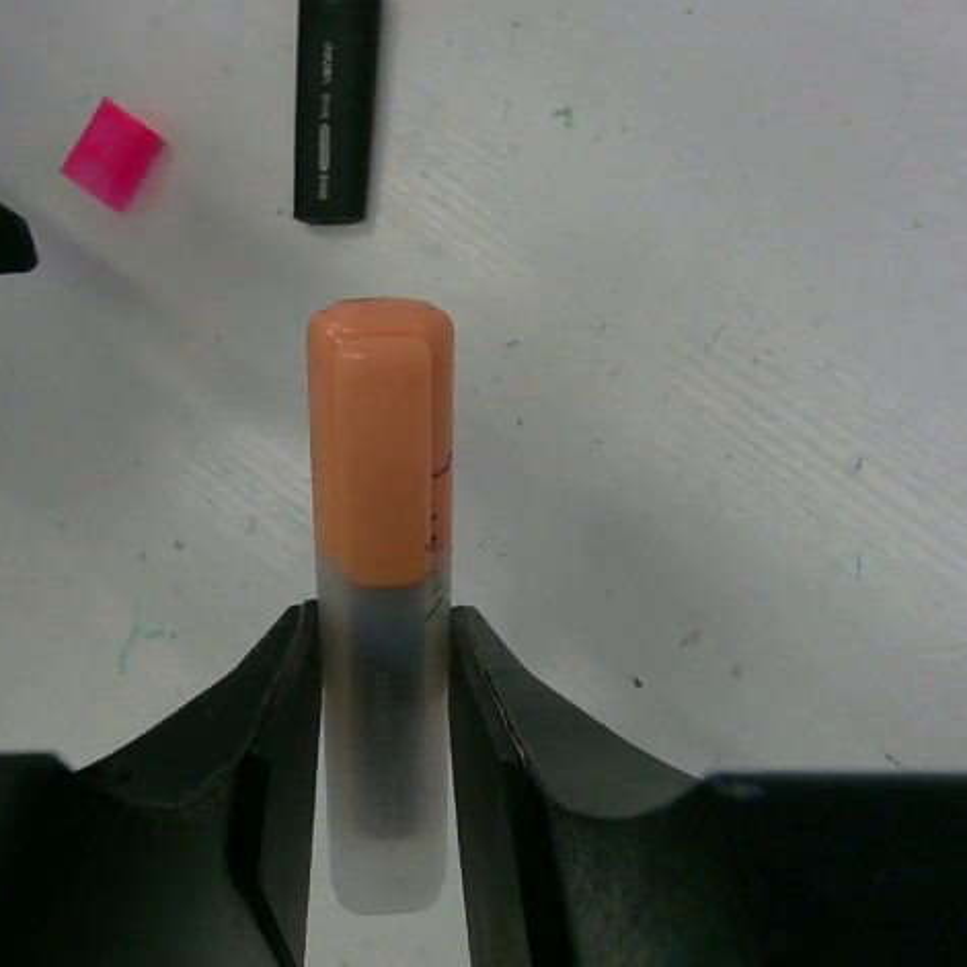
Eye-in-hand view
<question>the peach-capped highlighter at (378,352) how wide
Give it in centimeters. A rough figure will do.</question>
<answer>2 centimeters.</answer>
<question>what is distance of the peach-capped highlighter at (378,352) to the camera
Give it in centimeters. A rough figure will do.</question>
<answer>12 centimeters.</answer>
